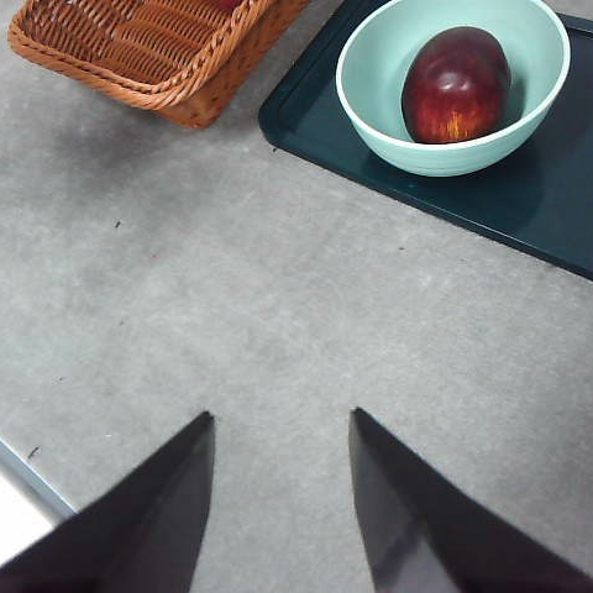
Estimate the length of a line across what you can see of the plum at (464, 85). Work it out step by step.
Physical size ≈ 5.4 cm
Endpoints: (404, 85), (508, 85)
Size in pixels = 508 − 404 = 104 px
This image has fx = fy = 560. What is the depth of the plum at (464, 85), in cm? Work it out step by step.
Depth = focal length × physical size ÷ size in pixels = 560 × 5.4 ÷ 104 = 29.1 cm
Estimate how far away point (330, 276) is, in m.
0.33
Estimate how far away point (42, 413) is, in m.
0.34
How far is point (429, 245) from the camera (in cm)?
32.4
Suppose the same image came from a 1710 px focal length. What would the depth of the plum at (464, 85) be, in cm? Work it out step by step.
Depth = focal length × physical size ÷ size in pixels = 1710 × 5.4 ÷ 104 = 88.8 cm
